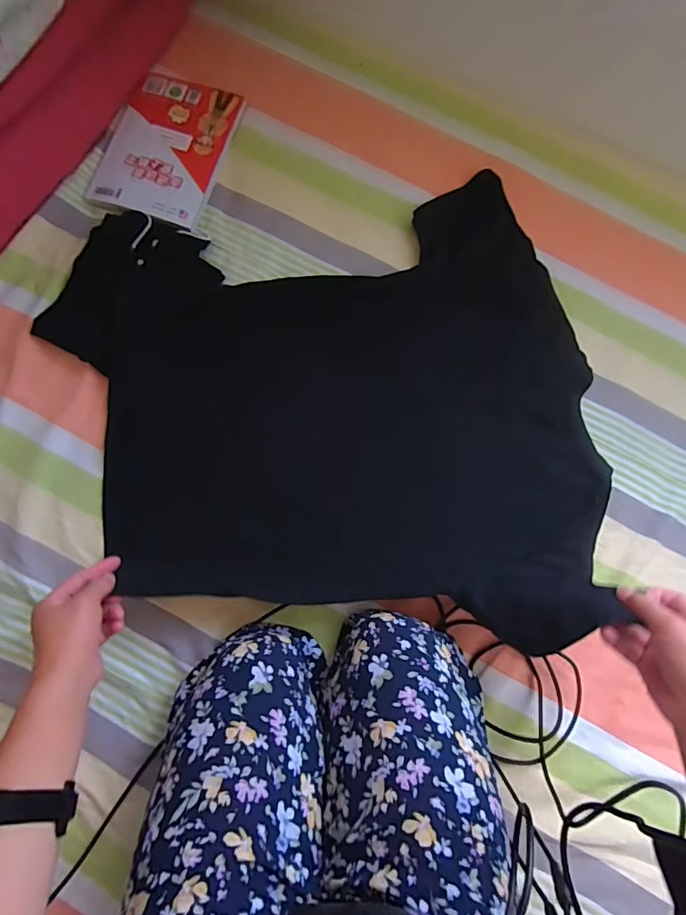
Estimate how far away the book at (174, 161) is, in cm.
66.3
